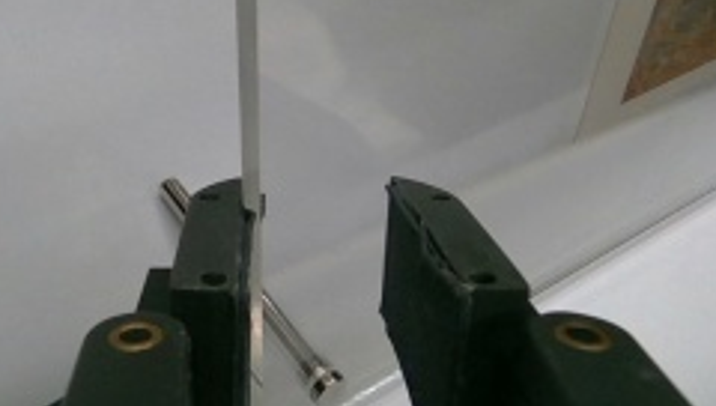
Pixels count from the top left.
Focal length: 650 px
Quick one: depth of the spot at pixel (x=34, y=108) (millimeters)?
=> That's 164 mm.
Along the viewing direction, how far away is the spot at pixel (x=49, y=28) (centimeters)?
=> Depth: 18.2 cm.
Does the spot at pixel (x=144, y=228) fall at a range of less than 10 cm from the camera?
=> No.
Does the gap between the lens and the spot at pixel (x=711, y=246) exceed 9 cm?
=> Yes.
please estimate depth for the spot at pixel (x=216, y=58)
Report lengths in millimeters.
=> Around 196 mm.
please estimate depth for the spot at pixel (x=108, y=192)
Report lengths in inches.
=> Roughly 6.2 in from the viewpoint.
